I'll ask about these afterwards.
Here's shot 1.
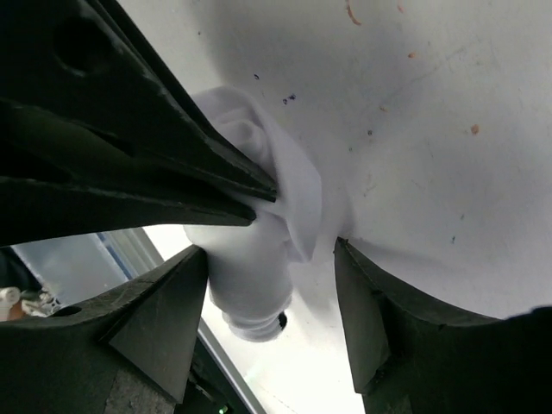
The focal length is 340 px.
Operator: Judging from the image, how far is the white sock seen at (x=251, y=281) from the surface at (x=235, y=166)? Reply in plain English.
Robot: Looks like 6.4 cm.
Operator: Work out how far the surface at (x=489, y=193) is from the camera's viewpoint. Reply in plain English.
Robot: 10.2 cm or so.
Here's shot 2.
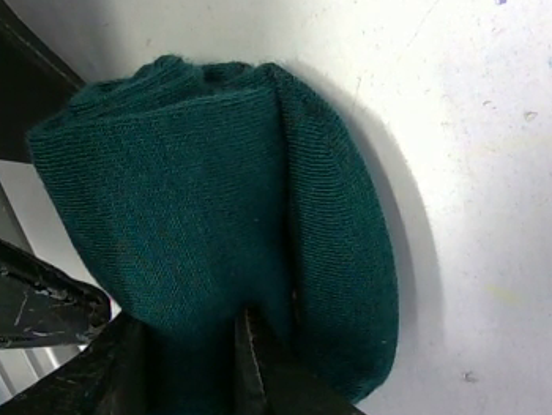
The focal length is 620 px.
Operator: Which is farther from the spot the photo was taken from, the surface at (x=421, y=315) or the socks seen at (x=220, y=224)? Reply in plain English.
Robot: I think the surface at (x=421, y=315).
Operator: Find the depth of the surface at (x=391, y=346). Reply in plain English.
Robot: 12.9 cm.
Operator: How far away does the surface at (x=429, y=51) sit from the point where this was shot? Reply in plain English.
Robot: Depth: 11.4 cm.
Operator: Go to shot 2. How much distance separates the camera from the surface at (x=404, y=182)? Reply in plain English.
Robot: Roughly 12.7 cm.
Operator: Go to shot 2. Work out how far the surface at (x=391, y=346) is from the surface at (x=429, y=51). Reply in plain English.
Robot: About 5.8 cm apart.
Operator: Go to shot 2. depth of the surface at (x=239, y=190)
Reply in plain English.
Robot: The surface at (x=239, y=190) sits about 11.8 cm away.
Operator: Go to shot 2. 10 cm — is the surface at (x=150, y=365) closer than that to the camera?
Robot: no
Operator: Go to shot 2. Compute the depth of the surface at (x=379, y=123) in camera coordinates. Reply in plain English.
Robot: 12.5 cm, roughly.
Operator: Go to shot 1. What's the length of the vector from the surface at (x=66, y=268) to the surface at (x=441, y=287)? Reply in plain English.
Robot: 48.9 cm
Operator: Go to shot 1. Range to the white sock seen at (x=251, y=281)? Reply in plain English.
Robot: 14.3 cm, roughly.
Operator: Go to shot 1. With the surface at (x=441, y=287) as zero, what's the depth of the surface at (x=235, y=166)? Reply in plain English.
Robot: My estimate is -3.5 cm.
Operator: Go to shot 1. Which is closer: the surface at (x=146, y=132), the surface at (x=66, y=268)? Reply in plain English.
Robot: The surface at (x=146, y=132) is the nearer one.
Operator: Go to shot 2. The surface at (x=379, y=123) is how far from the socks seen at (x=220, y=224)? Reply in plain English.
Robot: About 3.7 cm apart.
